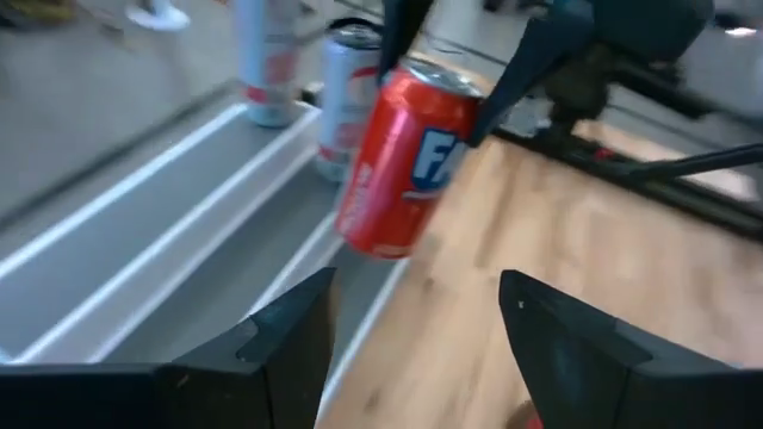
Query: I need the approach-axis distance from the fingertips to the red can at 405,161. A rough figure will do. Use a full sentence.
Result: Measured along the approach axis, the fingertips are short of the red can at 405,161 by 12 cm.
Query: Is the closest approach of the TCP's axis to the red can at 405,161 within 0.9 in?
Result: Yes
